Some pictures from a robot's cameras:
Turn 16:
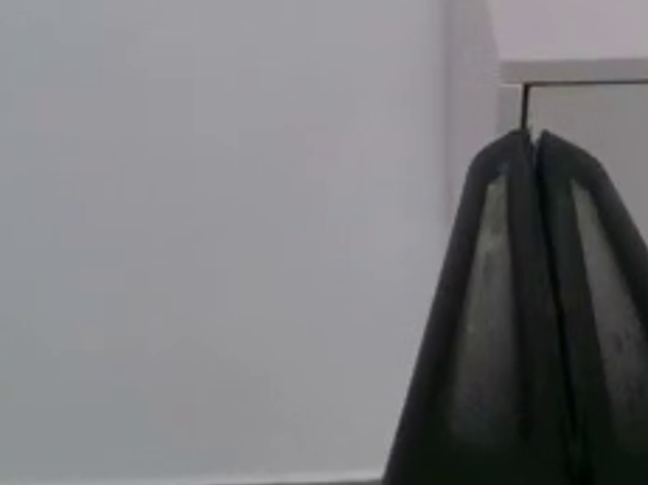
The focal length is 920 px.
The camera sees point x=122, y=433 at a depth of 872 mm.
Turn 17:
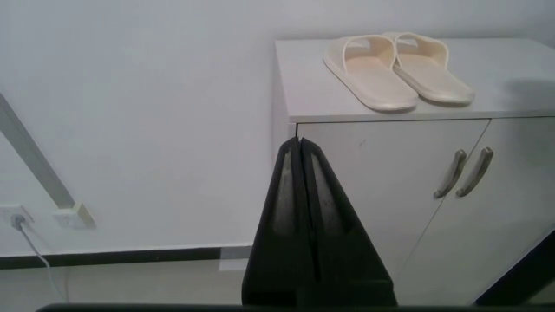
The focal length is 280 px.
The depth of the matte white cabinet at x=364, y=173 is 374 mm.
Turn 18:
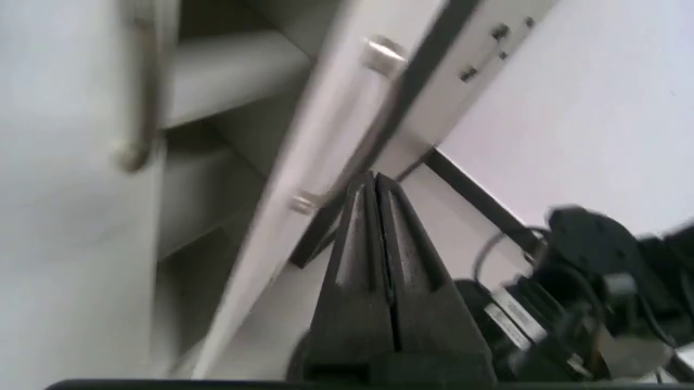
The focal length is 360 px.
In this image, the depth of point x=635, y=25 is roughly 812 mm.
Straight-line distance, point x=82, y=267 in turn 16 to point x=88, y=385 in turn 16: 139 mm.
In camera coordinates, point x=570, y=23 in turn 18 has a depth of 864 mm.
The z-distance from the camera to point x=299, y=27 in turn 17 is 515 mm.
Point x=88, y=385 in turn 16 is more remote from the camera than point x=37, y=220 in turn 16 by 122 mm.
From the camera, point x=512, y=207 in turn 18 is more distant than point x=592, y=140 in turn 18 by 217 mm.
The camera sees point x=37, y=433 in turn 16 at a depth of 872 mm.
